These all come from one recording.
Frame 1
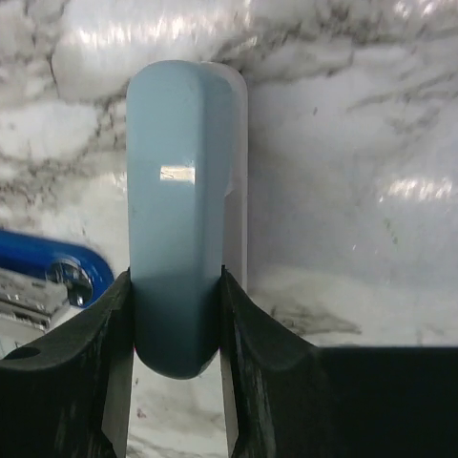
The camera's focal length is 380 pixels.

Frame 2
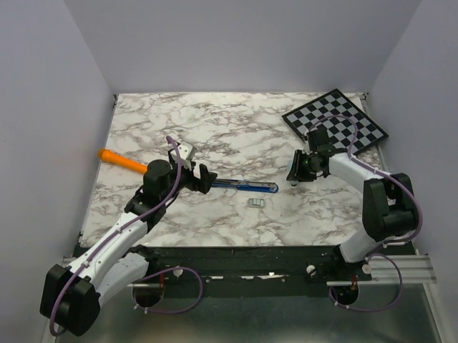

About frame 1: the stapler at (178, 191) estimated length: 99 millimeters
